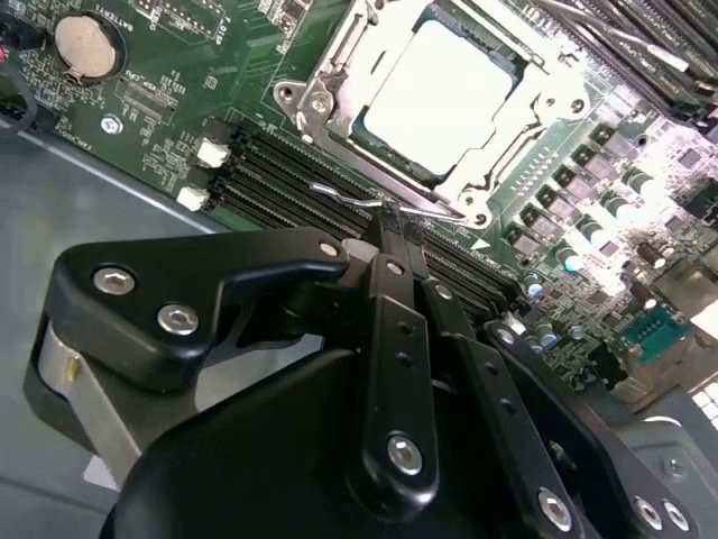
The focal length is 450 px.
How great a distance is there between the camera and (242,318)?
98mm

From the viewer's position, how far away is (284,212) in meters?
0.188

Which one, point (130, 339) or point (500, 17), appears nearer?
point (130, 339)

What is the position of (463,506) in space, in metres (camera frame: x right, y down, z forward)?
(0.016, 0.036, 0.067)

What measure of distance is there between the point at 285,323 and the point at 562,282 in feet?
0.495

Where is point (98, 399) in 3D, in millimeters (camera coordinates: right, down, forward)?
(-40, 20, 68)

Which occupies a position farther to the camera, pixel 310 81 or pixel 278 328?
pixel 310 81

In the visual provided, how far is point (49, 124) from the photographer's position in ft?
0.549

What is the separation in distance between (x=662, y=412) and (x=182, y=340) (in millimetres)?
218

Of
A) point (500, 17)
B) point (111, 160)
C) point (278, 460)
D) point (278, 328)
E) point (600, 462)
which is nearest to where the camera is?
point (278, 460)

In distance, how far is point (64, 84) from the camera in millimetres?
164

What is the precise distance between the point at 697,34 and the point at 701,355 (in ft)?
0.436

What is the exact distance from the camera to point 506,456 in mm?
71

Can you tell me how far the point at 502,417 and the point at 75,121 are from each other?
18.4 cm

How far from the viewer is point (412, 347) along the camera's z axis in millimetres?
87

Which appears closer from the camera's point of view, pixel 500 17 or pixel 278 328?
pixel 278 328

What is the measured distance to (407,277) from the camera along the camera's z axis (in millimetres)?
117

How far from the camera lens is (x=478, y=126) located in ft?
0.536

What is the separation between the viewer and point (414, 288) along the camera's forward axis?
12.4cm

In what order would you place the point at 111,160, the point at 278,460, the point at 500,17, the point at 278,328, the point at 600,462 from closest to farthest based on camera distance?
1. the point at 278,460
2. the point at 600,462
3. the point at 278,328
4. the point at 500,17
5. the point at 111,160

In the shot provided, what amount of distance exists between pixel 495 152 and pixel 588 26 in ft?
0.166

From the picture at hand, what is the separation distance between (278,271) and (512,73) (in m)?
0.117

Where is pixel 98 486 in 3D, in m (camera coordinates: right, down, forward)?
(-0.056, 0.048, 0.095)
